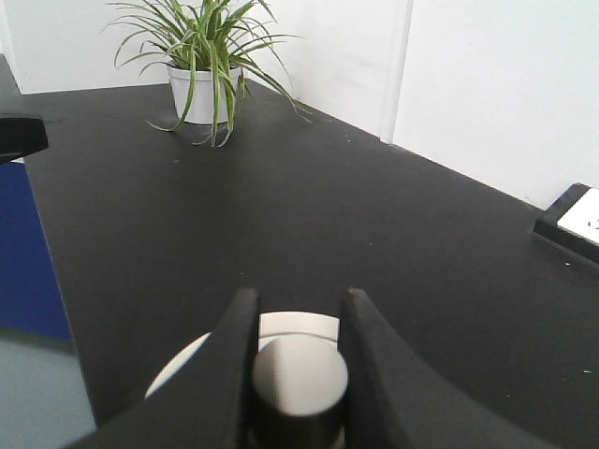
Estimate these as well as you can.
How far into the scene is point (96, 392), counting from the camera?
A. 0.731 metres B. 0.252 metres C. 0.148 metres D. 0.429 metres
D
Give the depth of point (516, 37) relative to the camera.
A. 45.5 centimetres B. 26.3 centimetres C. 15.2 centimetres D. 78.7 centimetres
D
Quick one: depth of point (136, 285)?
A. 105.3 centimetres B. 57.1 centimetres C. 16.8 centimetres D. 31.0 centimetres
B
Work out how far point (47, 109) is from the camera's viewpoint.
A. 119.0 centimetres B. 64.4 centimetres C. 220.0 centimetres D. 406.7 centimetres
A
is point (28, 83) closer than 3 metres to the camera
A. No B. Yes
B
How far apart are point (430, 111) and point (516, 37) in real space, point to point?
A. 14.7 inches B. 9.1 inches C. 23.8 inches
B
